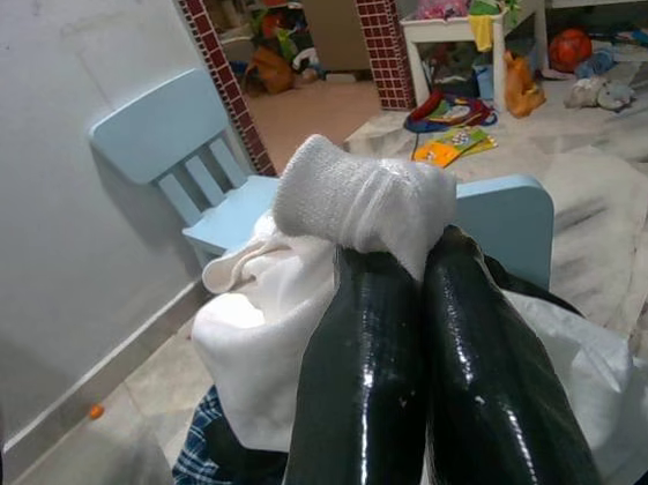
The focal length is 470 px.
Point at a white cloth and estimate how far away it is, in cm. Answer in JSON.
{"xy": [367, 204], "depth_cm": 7.7}
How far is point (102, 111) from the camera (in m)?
1.116
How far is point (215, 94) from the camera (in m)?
1.292
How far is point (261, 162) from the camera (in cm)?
147.4
